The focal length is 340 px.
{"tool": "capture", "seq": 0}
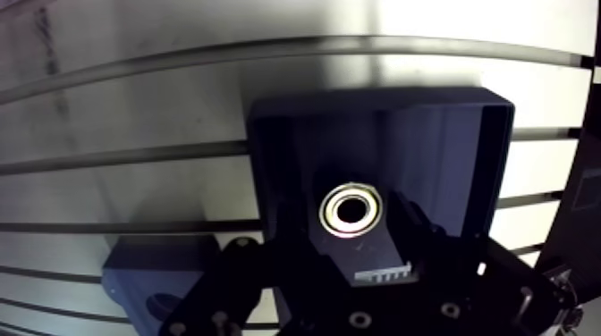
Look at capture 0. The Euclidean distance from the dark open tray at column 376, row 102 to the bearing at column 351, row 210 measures 5.9 centimeters.
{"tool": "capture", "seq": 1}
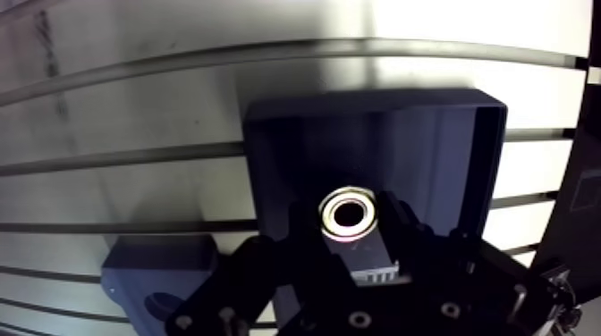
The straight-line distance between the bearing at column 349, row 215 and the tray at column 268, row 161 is 5.1 centimeters.
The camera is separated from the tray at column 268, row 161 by 17.8 centimeters.
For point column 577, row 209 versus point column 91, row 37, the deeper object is point column 577, row 209.
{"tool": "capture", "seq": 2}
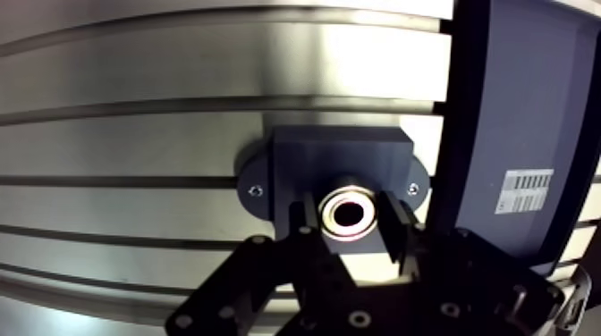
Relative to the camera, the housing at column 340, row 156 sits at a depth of 17.6 centimeters.
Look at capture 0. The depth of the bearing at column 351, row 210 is 17.6 centimeters.
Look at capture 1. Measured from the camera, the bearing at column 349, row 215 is 17.7 centimeters away.
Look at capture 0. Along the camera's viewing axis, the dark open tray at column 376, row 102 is 14.7 centimeters out.
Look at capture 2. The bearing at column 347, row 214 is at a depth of 18.0 centimeters.
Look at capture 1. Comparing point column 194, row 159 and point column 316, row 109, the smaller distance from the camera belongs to point column 316, row 109.
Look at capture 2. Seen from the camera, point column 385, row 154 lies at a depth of 17.7 centimeters.
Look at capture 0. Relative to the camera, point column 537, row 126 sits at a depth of 17.1 centimeters.
